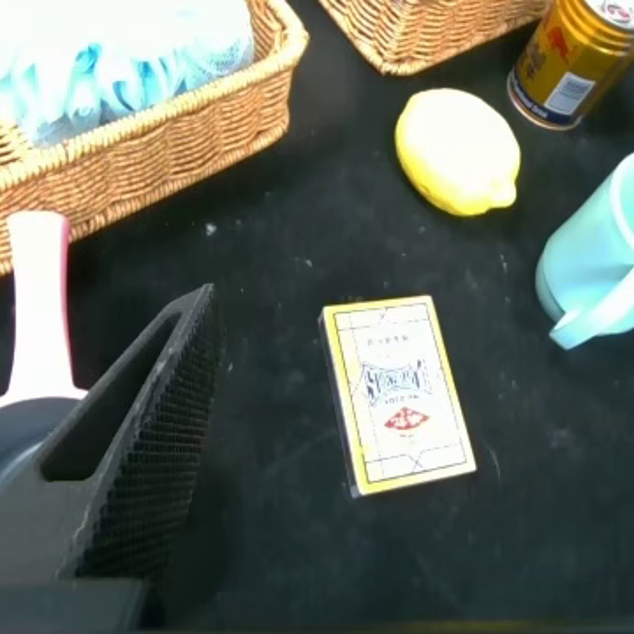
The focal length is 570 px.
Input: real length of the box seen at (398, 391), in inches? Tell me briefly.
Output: From one end to the other, the box seen at (398, 391) is roughly 3.8 inches.
